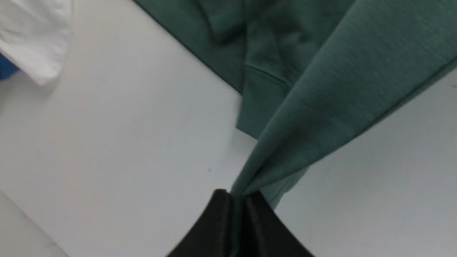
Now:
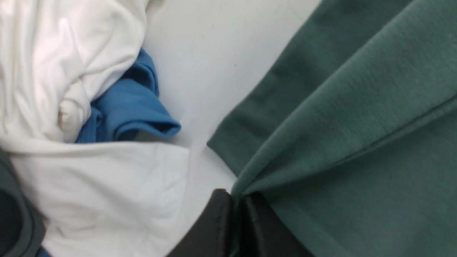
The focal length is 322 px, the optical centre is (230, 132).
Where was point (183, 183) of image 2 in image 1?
out of view
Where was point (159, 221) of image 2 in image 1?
[63, 17]
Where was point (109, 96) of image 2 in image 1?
out of view
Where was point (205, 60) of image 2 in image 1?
out of view
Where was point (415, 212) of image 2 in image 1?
out of view
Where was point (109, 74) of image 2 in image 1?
out of view
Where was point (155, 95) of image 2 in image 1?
out of view
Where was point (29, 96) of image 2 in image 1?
out of view
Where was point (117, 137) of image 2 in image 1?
out of view
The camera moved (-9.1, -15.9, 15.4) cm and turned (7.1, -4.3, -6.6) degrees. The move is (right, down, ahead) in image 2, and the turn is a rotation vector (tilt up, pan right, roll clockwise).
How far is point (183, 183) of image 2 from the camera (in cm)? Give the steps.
In image 1: out of view, so can't triangulate
Depth by eye ≈ 22.2 cm
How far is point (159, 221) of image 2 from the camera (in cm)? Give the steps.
In image 1: (63, 17)
Lens distortion: small
With the camera's turn undone = (63, 17) rotated by (-7.1, 4.3, 6.6) degrees = (109, 48)
Shift in y = 48 − 221 = -173 px
Pixels from centre = 48 − 132 = -84 px
Depth = (focal length × move down − pixels from centre × move ahead) / shift = (322 × (-15.9) − (-84) × 15.4) / (-173) = (-5119.8 − (-1293.6)) / (-173) = -3826.2 / (-173) = 22.1 cm
